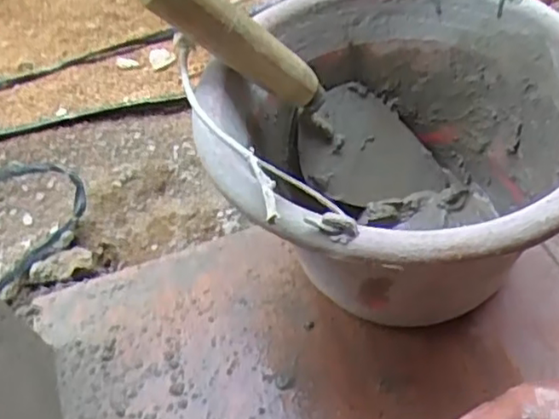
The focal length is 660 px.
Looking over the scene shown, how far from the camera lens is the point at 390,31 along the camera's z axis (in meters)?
0.476

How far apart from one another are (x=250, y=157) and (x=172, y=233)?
242mm

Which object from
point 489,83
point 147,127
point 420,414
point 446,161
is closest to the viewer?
point 420,414

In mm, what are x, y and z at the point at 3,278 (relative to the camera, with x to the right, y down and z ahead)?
(-217, 55, 553)

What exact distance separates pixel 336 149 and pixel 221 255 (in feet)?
0.402

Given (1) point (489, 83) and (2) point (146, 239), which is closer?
(1) point (489, 83)

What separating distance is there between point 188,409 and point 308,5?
283mm

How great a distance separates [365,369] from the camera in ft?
1.453

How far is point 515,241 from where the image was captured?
12.24 inches

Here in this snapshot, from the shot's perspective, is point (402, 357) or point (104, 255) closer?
point (402, 357)

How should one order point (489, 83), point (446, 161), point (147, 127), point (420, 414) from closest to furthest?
1. point (420, 414)
2. point (489, 83)
3. point (446, 161)
4. point (147, 127)

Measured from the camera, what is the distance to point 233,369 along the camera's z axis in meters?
0.451

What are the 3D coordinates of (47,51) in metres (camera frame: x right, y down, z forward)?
(-0.228, -0.157, 0.685)

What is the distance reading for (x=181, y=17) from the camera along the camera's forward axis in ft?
1.270

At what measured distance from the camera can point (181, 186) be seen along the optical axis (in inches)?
23.17

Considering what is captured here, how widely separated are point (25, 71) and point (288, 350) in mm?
405

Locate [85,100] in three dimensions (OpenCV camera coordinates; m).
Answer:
(-0.182, -0.104, 0.650)

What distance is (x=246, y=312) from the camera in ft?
1.586

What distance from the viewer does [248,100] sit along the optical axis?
439 millimetres

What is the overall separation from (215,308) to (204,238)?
8.0 centimetres

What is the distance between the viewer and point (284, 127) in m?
0.469

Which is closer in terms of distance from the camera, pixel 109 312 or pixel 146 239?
pixel 109 312

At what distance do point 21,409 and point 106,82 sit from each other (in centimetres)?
35.6
